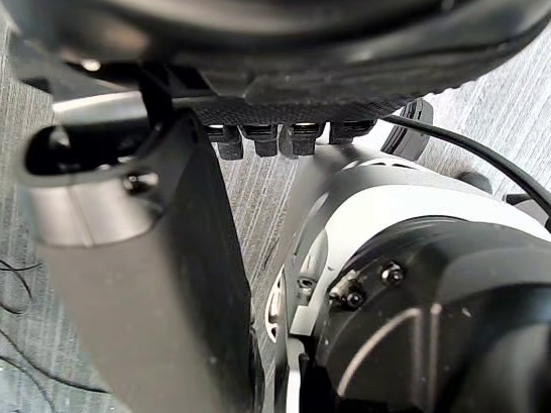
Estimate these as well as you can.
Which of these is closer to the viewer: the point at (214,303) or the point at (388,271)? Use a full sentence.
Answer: Of the point at (214,303) and the point at (388,271), the shallower in depth is the point at (214,303).
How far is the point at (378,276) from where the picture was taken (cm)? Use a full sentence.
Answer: In camera coordinates, the point at (378,276) has a depth of 12.3 centimeters.
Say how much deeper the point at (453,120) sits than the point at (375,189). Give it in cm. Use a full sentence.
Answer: The distance from the camera to the point at (453,120) exceeds that to the point at (375,189) by 42.3 centimeters.
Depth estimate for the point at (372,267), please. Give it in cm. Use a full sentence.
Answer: The camera's distance to the point at (372,267) comes out to 12.6 centimeters.
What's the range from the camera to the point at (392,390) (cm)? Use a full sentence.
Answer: The distance from the camera to the point at (392,390) is 11.5 centimeters.
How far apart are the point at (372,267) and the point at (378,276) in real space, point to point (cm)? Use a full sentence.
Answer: The distance separating the point at (372,267) and the point at (378,276) is roughly 0.5 centimeters.
